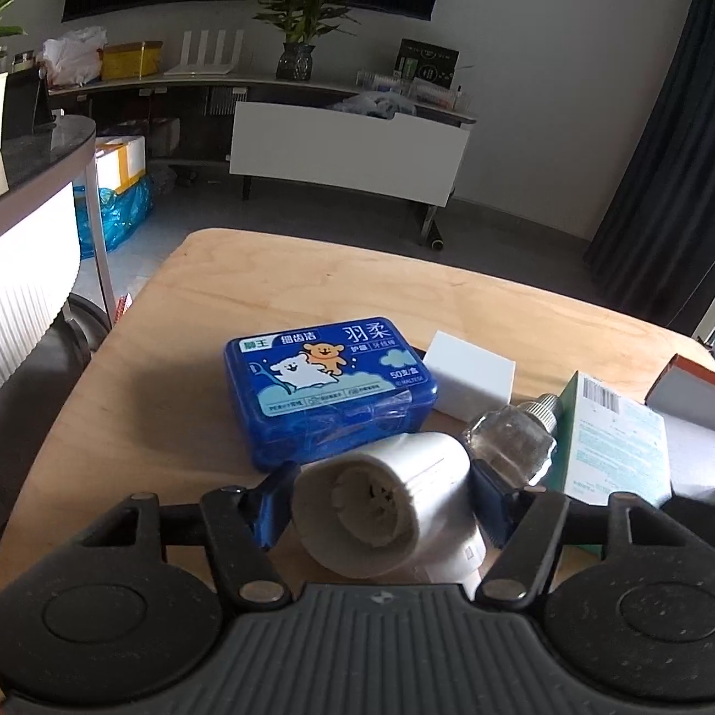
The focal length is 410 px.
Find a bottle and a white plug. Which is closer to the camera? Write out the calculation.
Bottle: at (513, 438), depth ≈ 17.5 cm
White plug: at (381, 507), depth ≈ 12.0 cm
Comparison: 12.0 < 17.5
Closer: white plug
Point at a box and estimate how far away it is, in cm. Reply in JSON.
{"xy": [434, 63], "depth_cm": 96.7}
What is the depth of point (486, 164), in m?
1.253
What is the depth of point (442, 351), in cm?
20.6
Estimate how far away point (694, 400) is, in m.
0.244
